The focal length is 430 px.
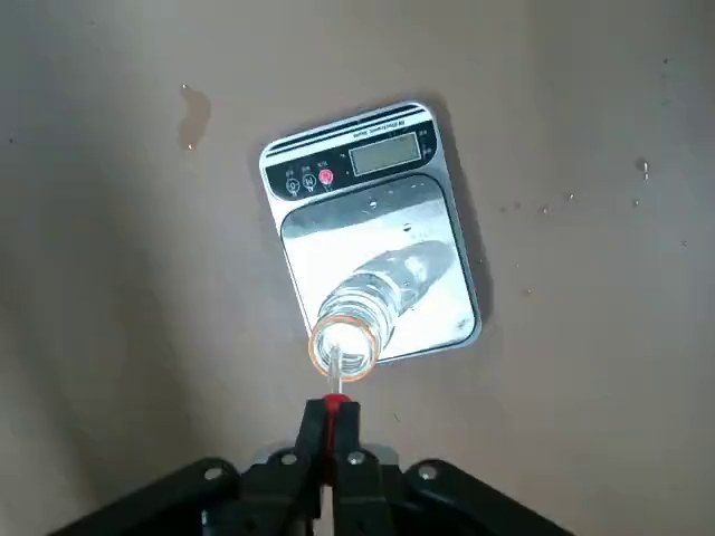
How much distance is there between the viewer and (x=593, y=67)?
32.3 cm

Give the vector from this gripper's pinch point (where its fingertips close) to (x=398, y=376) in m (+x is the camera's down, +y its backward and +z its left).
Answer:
(0.045, -0.245, -0.045)

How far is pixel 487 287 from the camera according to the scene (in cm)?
37.1

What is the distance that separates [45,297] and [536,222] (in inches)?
18.84

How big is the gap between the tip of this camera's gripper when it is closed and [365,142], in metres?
0.243

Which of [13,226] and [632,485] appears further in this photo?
[13,226]

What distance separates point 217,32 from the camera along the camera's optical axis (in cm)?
35.7

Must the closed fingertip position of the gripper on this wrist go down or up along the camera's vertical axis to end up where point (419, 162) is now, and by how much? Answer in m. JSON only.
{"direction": "up", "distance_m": 0.138}

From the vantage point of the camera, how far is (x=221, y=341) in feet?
1.377

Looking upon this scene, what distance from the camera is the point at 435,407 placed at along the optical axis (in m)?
0.402

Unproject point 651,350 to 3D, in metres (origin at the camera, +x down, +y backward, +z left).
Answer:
(0.068, -0.363, -0.248)

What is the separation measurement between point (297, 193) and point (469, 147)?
14.5 cm

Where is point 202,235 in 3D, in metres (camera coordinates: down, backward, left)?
(-0.032, -0.398, 0.144)

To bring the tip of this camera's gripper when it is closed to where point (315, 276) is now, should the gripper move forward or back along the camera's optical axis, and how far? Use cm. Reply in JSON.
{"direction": "forward", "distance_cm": 20.0}

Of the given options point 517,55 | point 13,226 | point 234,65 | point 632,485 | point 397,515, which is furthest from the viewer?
point 13,226

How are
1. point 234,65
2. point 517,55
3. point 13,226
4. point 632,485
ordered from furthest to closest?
point 13,226
point 632,485
point 234,65
point 517,55

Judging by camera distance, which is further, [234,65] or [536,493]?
[536,493]

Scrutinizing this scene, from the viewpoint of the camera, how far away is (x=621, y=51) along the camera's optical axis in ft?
1.044

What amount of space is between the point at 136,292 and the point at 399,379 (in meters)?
0.268

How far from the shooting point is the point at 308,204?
0.355 m

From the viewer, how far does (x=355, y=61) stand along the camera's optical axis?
34.7 centimetres

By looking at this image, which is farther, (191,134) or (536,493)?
(536,493)

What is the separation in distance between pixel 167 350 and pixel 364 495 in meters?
0.393

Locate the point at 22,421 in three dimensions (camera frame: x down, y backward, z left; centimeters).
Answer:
(16.9, -47.7, 37.4)

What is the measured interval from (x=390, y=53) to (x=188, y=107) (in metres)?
0.180

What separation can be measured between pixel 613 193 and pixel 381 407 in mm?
272

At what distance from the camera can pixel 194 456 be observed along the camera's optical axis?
45.4 cm
